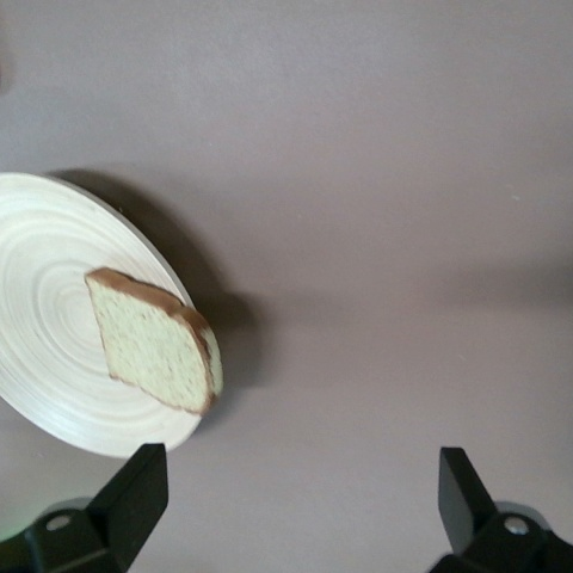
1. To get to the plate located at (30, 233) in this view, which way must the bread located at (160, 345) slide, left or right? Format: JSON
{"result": "left"}
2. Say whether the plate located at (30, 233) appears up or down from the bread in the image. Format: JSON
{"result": "up"}
